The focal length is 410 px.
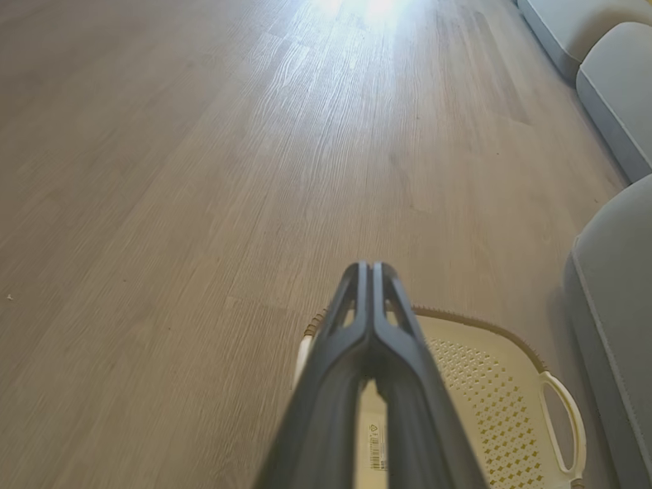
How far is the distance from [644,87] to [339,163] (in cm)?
101.9

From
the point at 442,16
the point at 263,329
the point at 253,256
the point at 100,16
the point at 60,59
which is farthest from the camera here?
the point at 442,16

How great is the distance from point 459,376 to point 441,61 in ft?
4.07

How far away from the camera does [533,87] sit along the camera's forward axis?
1468 mm

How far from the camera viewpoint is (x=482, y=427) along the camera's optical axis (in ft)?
1.74

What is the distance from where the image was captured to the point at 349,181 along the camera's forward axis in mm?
849

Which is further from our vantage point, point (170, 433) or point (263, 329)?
point (263, 329)

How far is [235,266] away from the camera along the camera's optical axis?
649 millimetres

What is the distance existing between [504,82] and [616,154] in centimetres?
49.4

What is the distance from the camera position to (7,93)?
2.604ft

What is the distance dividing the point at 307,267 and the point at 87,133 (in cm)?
47.3

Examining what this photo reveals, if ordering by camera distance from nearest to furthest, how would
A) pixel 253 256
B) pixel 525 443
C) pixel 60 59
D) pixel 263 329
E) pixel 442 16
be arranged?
1. pixel 525 443
2. pixel 263 329
3. pixel 253 256
4. pixel 60 59
5. pixel 442 16

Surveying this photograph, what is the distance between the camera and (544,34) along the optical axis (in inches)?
70.20

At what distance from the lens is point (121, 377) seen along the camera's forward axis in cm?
51.4

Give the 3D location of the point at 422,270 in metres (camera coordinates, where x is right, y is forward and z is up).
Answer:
(0.176, 0.729, -0.048)

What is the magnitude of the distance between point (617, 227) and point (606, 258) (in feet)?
0.17

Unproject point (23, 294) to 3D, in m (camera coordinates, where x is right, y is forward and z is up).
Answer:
(-0.380, 0.556, -0.063)

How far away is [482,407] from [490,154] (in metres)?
0.74

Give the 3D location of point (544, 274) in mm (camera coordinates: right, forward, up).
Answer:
(457, 797, -65)

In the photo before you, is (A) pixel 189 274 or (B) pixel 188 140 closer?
(A) pixel 189 274

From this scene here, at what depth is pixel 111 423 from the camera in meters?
0.48

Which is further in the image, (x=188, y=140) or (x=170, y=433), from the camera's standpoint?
(x=188, y=140)

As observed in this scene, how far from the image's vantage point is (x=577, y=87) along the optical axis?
145.6 cm
